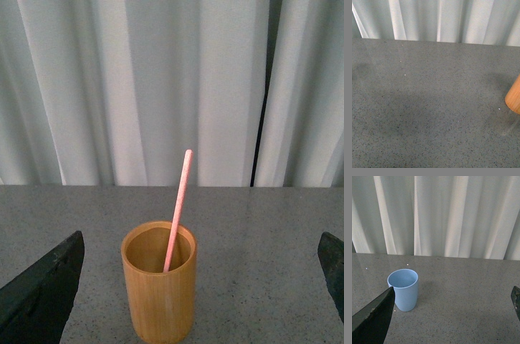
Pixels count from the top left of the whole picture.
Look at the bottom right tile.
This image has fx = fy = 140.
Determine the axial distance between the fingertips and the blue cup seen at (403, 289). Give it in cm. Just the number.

18.4

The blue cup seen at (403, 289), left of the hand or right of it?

left

